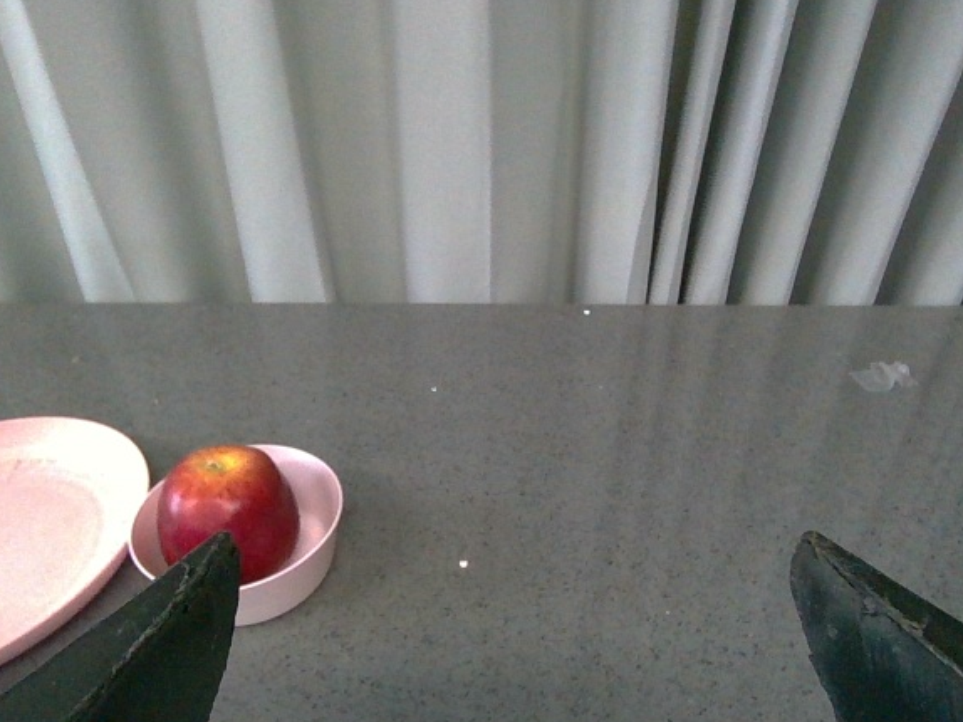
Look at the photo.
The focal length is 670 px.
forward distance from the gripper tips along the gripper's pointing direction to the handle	not in frame
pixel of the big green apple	big green apple not visible
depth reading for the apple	0.350 m
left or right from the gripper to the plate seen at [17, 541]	left
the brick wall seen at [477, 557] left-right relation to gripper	can't see any brick wall
